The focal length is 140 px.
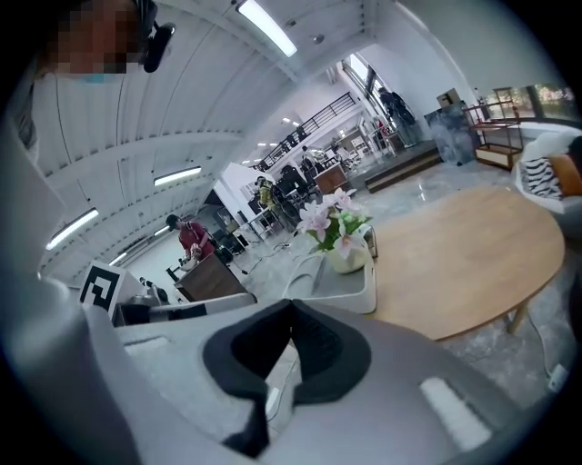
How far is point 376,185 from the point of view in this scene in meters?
2.195

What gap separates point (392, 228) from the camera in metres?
0.494

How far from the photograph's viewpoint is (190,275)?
111.9 centimetres

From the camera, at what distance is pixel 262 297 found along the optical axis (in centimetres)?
151.3

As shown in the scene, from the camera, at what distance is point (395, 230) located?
1.554 feet

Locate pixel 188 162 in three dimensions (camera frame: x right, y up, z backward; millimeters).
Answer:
(-2555, 1735, -2688)

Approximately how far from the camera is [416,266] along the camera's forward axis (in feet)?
0.968

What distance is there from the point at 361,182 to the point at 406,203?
1.645 m

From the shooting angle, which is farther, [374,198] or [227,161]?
[227,161]

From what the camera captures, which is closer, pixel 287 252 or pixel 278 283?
pixel 278 283

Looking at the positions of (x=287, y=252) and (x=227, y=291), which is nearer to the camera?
(x=227, y=291)

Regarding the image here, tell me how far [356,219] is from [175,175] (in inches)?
140.15

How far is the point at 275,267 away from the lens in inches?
79.89

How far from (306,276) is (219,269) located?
4.246 feet

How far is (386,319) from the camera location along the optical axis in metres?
0.246

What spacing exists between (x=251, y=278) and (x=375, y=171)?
323.7cm

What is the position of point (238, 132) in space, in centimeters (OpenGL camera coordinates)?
(-141.3, 264.9, -301.0)
